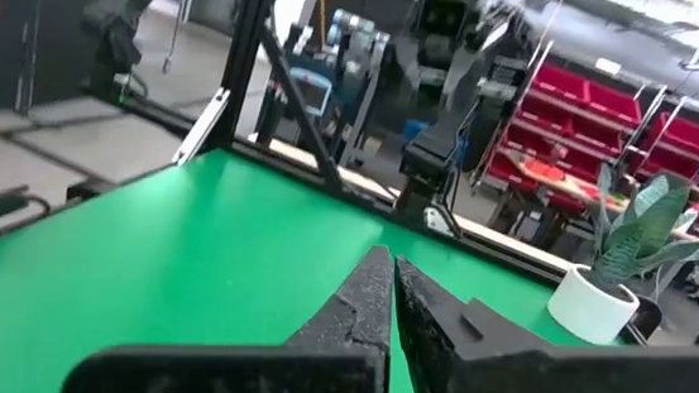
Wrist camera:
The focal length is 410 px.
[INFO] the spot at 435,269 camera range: 0.58 m.
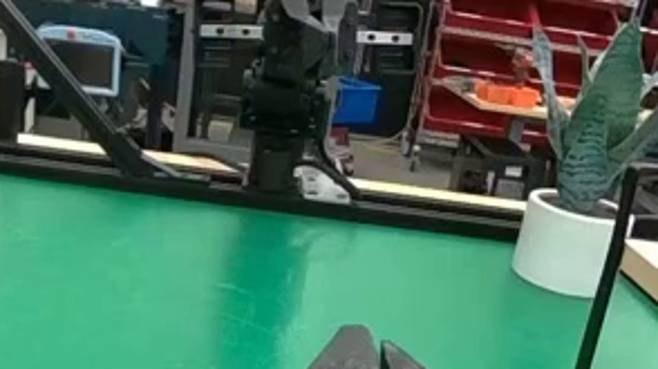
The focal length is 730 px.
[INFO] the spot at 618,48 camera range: 0.57 m.
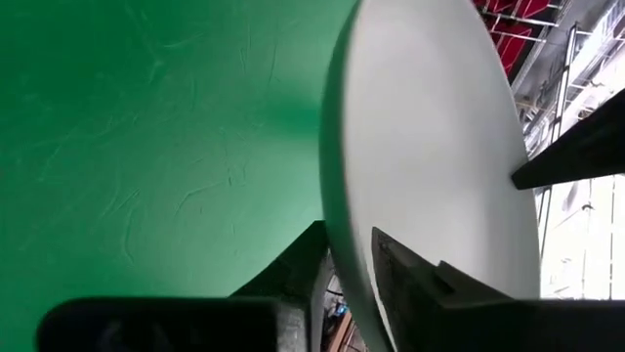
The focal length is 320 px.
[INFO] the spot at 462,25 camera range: 0.19 m.
